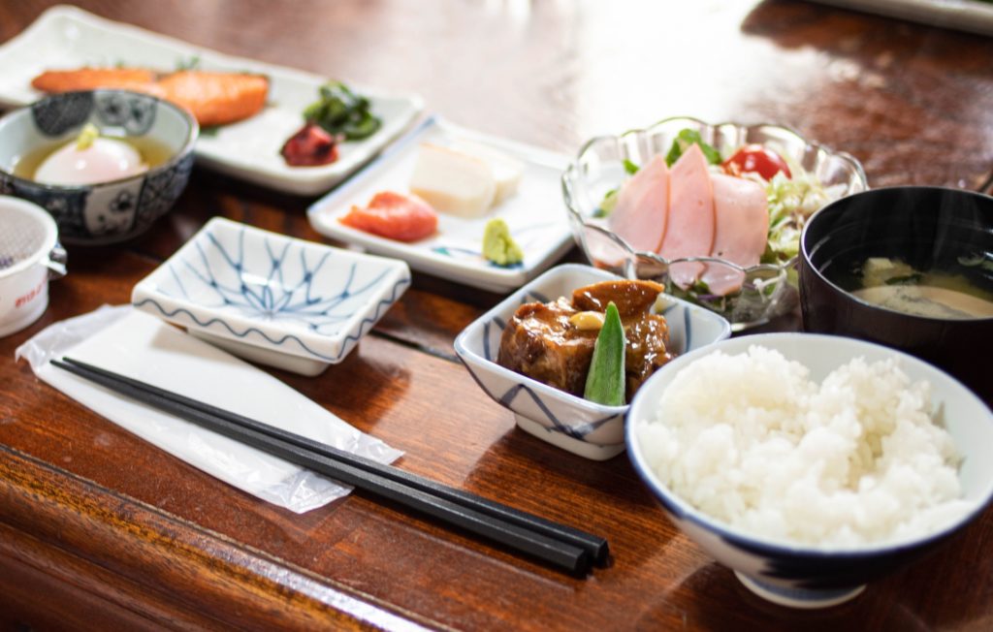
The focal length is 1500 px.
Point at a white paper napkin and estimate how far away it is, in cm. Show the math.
Location: (200, 383)
Edges: (45, 330), (390, 460)
Apparent span = sqrt((390 - 45)^2 + (460 - 330)^2) = 369 px
True span: about 14.4 cm
Distance from the camera = focal length * true span / apparent span = 1500 * 14.4 / 369 = 58.5 cm
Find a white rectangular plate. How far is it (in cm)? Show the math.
Location: (454, 231)
Edges: (317, 202), (567, 223)
Apparent span = sqrt((567 - 317)^2 + (223 - 202)^2) = 251 px
True span: about 11.6 cm
Distance from the camera = focal length * true span / apparent span = 1500 * 11.6 / 251 = 69.3 cm
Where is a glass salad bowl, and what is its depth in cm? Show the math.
Location: (783, 209)
Edges: (565, 201), (863, 188)
Apparent span = sqrt((863 - 565)^2 + (201 - 188)^2) = 298 px
True span: about 12.7 cm
Distance from the camera = focal length * true span / apparent span = 1500 * 12.7 / 298 = 63.9 cm
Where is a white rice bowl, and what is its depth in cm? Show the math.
Location: (804, 450)
Edges: (640, 423), (956, 476)
Apparent span = sqrt((956 - 640)^2 + (476 - 423)^2) = 320 px
True span: about 10.2 cm
Distance from the camera = focal length * true span / apparent span = 1500 * 10.2 / 320 = 47.8 cm
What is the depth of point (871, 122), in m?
0.772
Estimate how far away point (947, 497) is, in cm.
46.7
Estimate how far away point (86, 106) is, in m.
0.736
